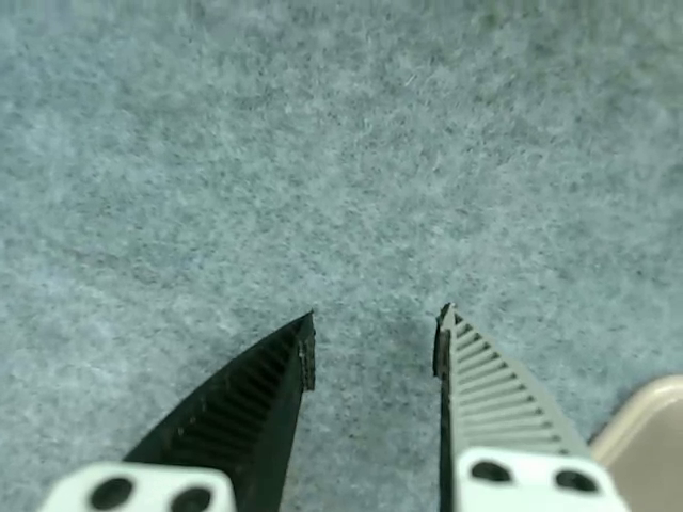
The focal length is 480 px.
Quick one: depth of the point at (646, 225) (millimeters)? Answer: About 131 mm.
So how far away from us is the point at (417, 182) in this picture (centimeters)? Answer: About 12.7 cm.
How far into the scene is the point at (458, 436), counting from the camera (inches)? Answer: About 3.4 in.
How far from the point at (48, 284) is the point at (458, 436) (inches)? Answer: About 4.4 in.
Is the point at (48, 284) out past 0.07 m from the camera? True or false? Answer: True.
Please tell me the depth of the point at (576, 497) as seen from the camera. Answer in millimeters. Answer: About 71 mm.
